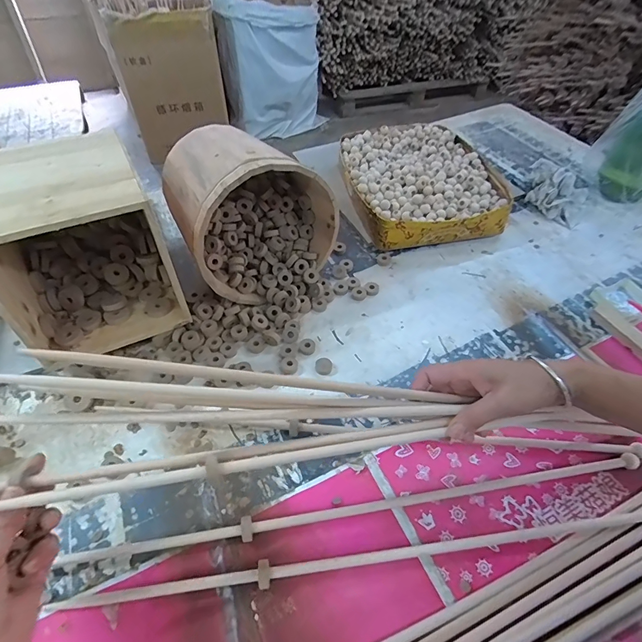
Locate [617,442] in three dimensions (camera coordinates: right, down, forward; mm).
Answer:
(372, 152, 486)

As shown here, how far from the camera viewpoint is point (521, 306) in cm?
65.3

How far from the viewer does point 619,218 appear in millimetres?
802

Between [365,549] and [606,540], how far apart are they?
25.8cm

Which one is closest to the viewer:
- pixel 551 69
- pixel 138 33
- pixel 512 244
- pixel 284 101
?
pixel 512 244

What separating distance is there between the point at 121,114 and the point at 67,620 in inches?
107.44

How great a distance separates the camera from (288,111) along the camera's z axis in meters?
2.143

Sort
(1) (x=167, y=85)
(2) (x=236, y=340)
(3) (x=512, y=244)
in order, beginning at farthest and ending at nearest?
(1) (x=167, y=85) > (3) (x=512, y=244) > (2) (x=236, y=340)

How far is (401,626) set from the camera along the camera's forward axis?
38.1 cm

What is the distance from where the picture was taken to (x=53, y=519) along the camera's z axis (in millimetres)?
343

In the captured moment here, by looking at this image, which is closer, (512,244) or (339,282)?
(339,282)

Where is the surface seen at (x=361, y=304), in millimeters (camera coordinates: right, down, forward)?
(70, -28, 658)

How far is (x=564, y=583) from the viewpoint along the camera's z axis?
397mm

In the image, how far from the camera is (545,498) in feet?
1.497

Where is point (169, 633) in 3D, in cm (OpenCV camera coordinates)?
(-14.9, 30.9, 38.1)

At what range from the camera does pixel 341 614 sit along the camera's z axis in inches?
15.19

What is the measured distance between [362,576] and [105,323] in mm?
475

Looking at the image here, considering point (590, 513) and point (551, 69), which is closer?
point (590, 513)

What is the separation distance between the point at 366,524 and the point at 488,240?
22.31 inches

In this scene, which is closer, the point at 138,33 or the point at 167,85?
the point at 138,33

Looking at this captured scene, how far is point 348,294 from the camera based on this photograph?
668 mm

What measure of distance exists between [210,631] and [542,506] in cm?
38.6

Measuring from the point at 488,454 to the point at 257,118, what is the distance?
2.151 m
